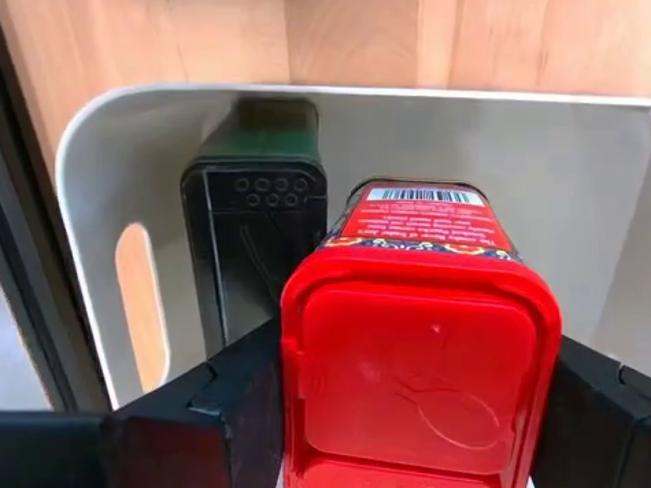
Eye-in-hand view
Weighing the point at (481, 122) against the point at (55, 320) for camera distance, the nearer is the point at (481, 122).
Weighing the point at (554, 80) against the point at (599, 369) for camera distance, the nearer is the point at (599, 369).
The actual distance between the point at (599, 369) and the red-lidded tin seen at (420, 357) is close to 3 cm.
The distance separating the point at (554, 80) and the point at (468, 420) is roughly 13 cm.
The red-lidded tin seen at (420, 357) has a depth from the camera of 7 cm.
The distance from the point at (188, 388) to the point at (481, 122) is 14 cm.
Seen from the camera, the point at (248, 432) lies at a depth of 7 cm.
From the viewpoint of this photo, the point at (188, 388) is 7 cm away.
